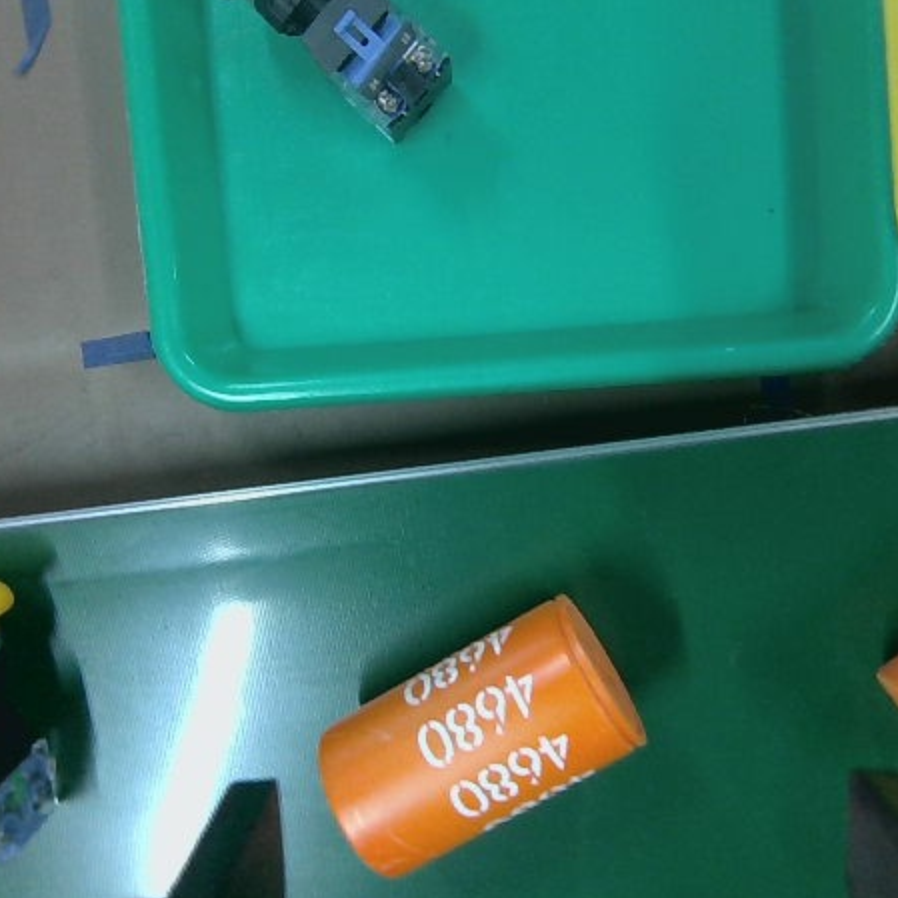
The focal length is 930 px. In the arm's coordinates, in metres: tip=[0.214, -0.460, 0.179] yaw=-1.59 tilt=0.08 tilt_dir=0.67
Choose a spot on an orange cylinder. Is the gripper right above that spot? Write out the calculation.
Orange cylinder: at (523, 711)
Going straight down, the gripper lands at: (554, 668)
Offset right in the image: about -0.009 m
Offset up in the image: about -0.011 m
Image right, in the arm's axes = (cos(yaw), sin(yaw)) = (cos(-1.59), sin(-1.59)) = (-0.019, -1.000)
Image up, in the arm's axes = (-sin(yaw), cos(yaw)) = (1.000, -0.019)
Move = offset right * image right + offset up * image up = -0.009 * (-0.019, -1.000) + (-0.011) * (1.000, -0.019) = (-0.011, 0.009) m
Goal = tip + move = (0.214, -0.460) + (-0.011, 0.009) = (0.203, -0.451) m
Length of the move = sqrt((-0.011)^2 + 0.009^2) = 0.014 m
Lined up (within 0.02 m)? 0.014 < 0.02, so yes
